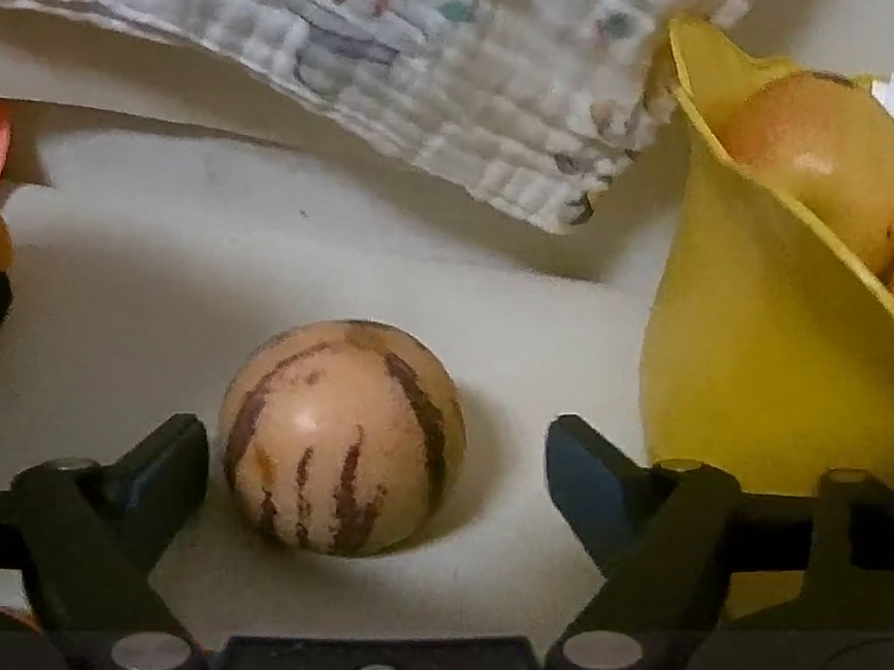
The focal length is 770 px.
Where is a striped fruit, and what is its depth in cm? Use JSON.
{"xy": [338, 437], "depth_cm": 13.6}
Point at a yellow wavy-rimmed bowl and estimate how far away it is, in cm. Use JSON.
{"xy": [770, 360], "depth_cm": 12.4}
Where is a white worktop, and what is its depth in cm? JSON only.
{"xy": [184, 298], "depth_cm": 20.9}
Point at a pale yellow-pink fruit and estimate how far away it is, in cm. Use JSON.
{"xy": [822, 174], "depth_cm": 14.6}
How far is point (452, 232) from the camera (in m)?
0.248
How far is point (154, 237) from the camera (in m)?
0.225
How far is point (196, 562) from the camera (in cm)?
14.5
